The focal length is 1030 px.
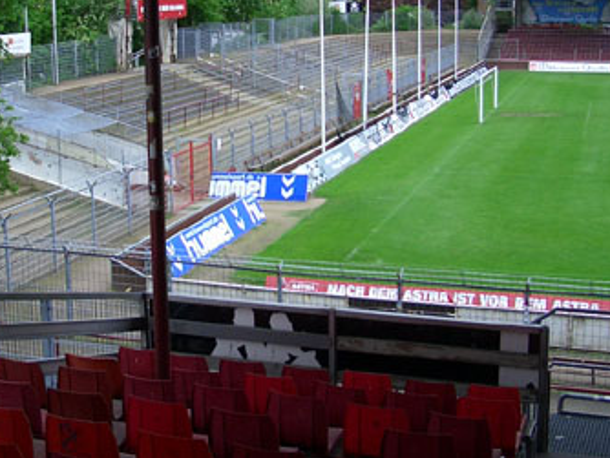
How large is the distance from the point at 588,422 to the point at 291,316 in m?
3.29

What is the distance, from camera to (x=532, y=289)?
56.8 feet

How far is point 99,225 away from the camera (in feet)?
80.3

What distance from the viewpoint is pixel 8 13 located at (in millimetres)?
15963

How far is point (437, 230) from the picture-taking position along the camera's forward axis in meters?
26.5

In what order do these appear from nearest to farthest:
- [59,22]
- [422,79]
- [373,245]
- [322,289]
[322,289], [373,245], [59,22], [422,79]

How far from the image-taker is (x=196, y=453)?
581 centimetres

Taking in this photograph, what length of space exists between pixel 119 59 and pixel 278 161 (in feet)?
44.7

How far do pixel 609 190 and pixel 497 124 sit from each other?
14625mm

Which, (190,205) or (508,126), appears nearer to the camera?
(190,205)

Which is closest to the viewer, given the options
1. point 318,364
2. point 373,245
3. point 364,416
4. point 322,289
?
point 364,416

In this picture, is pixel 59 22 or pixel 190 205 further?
pixel 59 22

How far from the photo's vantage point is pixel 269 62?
55418 millimetres

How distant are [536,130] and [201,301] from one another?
1381 inches

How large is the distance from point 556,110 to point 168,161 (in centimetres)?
2770

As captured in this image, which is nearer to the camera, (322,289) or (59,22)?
(322,289)

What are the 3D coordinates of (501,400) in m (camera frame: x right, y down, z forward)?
(1.57, 1.38, 8.50)

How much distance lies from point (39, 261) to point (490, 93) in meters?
44.1

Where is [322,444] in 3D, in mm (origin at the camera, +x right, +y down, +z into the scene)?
(121, 1554, 7549)

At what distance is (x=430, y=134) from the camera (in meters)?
44.1

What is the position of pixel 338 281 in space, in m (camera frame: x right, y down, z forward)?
(0.60, 0.95, 18.78)

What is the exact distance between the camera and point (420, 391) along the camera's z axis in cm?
891

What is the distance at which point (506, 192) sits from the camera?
103 feet
